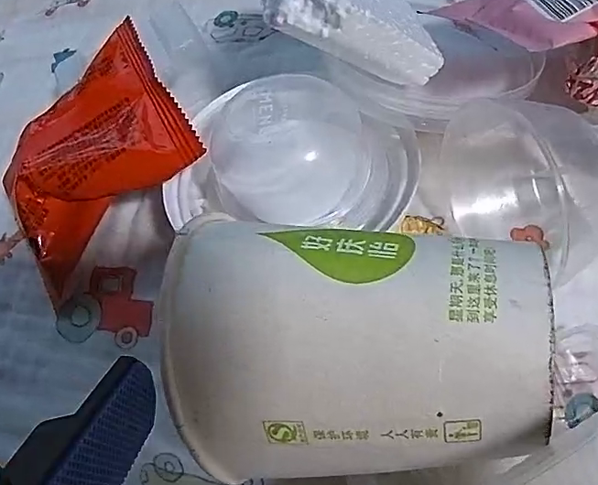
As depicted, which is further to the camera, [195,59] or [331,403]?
[195,59]

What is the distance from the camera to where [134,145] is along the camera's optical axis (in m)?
0.20

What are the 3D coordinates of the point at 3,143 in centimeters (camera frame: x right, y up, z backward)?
(-16.5, 5.1, -27.7)

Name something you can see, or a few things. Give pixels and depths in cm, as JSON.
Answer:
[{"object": "tipped white paper cup", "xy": [358, 351], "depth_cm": 11.2}]

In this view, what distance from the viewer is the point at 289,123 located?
8.15 inches

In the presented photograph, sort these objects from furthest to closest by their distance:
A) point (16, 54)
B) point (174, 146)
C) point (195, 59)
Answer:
point (16, 54) → point (195, 59) → point (174, 146)

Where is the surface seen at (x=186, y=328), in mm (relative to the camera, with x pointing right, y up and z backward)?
(-25, -19, -120)

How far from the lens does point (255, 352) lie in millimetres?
117

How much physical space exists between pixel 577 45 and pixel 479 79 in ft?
0.14

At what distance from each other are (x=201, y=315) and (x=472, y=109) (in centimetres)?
14.9

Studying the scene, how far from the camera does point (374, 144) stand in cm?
20.6

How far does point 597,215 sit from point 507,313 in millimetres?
107

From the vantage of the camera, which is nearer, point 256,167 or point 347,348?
point 347,348

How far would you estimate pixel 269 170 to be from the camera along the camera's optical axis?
0.652 feet

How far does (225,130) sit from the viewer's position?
20.8cm

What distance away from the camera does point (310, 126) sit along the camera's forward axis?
20.6 cm

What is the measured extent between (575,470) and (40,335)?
0.657 feet

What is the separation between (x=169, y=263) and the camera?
129 millimetres
